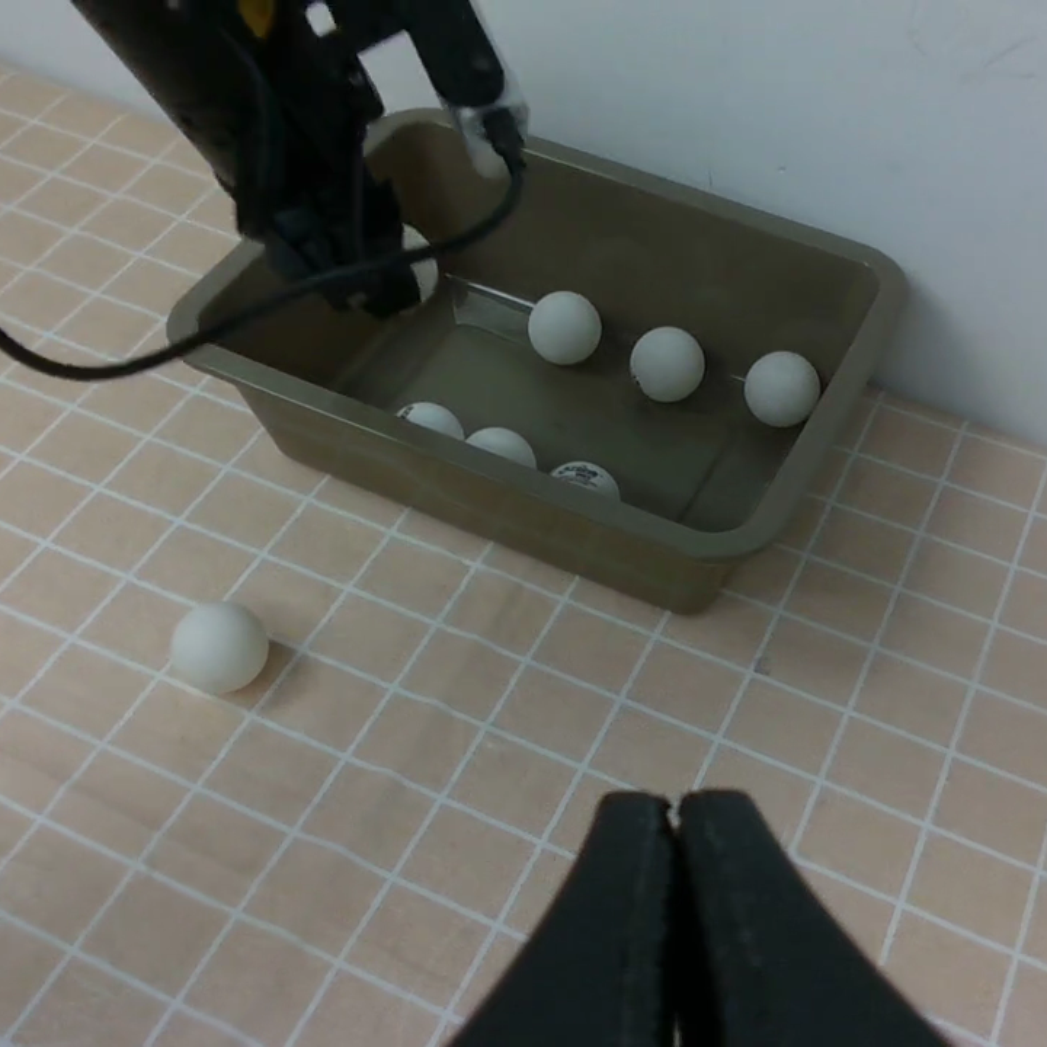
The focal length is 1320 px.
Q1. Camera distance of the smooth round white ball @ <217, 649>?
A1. 57.3 cm

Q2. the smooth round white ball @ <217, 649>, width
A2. 4.1 cm

